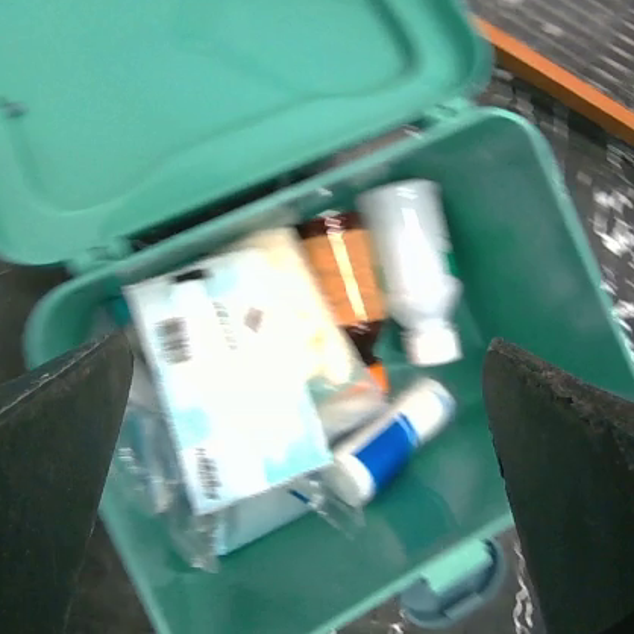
How far ahead along the tool axis is the medicine kit seen at x=158, y=87 from the TCP? Answer: About 144 mm.
Identify whether the white bottle seen at x=404, y=213 is left or right of the gripper in the image. Answer: Hmm, right.
Would the tool's pointing direction hit within 30 mm of the medicine kit seen at x=158, y=87? Answer: no
Please estimate the fingertips' distance from the brown bottle seen at x=332, y=238. Answer: Looks like 163 mm.
How much more forward travel do the fingers need to be level with the white bottle seen at x=404, y=213? Answer: 147 mm along the approach axis.
